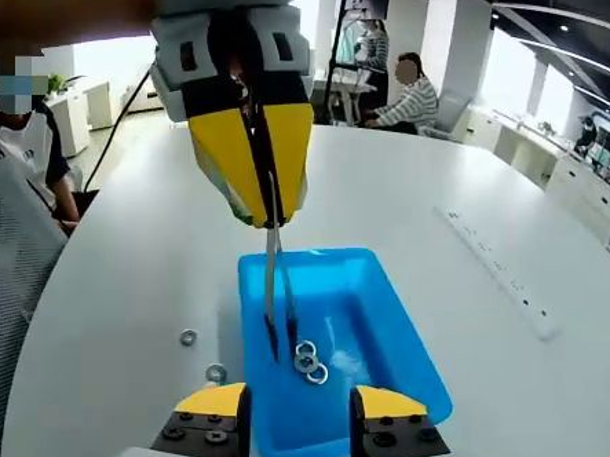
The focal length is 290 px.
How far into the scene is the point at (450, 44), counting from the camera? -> I'd estimate 3030mm.
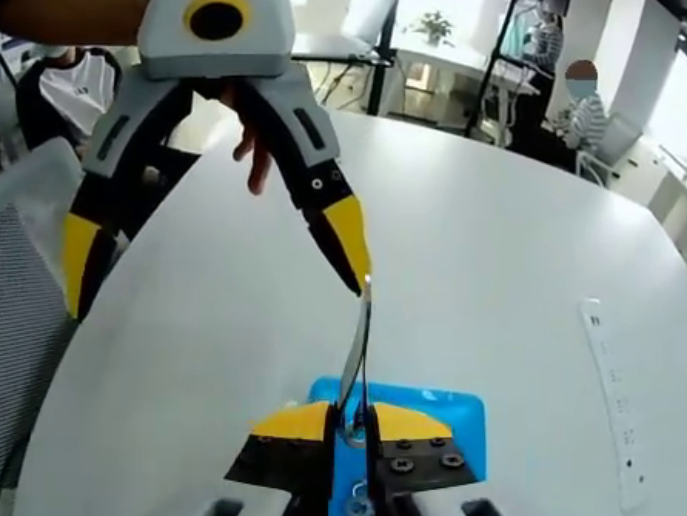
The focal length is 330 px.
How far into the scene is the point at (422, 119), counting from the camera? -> I'd estimate 2610mm.
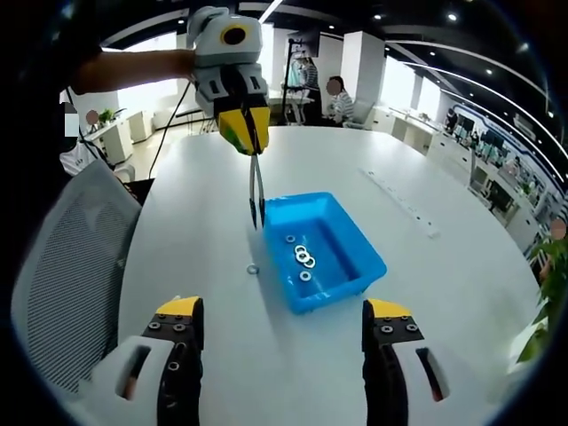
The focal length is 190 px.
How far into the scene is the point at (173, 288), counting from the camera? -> I'd estimate 208mm.
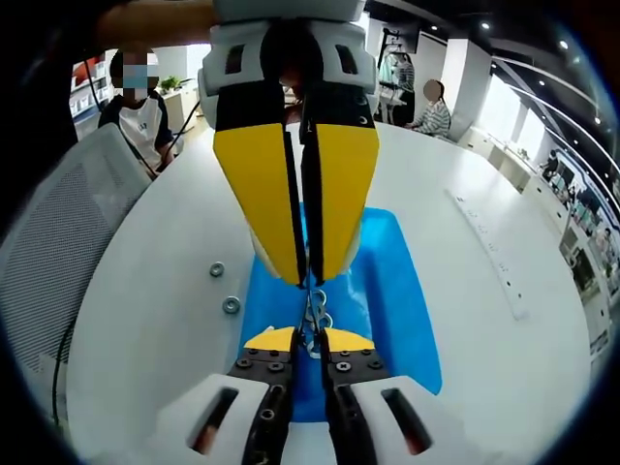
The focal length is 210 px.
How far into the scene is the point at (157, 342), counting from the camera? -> I'd estimate 124mm.
